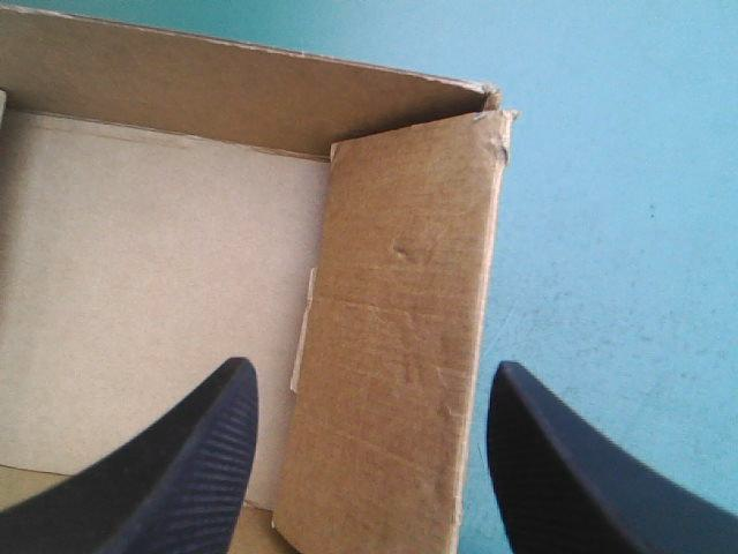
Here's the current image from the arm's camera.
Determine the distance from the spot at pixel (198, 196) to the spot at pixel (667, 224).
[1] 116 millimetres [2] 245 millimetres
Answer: [2] 245 millimetres
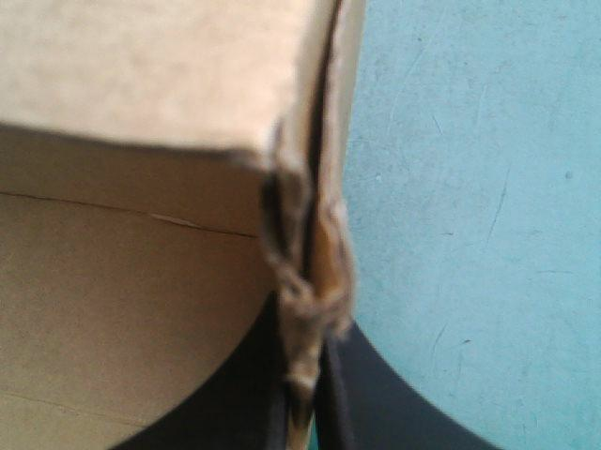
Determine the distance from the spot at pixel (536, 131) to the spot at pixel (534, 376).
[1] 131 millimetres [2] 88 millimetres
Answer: [1] 131 millimetres
